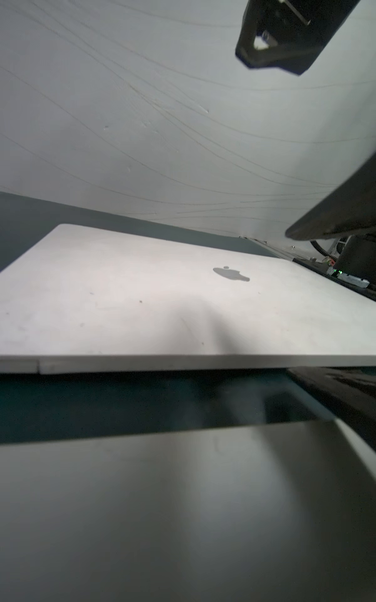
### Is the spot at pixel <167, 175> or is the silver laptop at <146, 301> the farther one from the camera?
the spot at pixel <167, 175>

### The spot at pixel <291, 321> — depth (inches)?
about 5.5 inches

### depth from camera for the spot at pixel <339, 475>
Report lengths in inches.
about 2.4 inches

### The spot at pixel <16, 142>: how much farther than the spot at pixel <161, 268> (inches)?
about 10.0 inches

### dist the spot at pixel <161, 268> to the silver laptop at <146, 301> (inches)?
about 2.4 inches

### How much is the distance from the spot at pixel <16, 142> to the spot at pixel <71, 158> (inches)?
about 3.7 inches

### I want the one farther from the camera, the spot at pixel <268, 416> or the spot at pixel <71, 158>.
the spot at pixel <71, 158>

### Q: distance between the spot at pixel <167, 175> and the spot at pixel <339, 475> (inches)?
about 22.0 inches

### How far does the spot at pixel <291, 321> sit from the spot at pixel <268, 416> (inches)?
about 3.2 inches

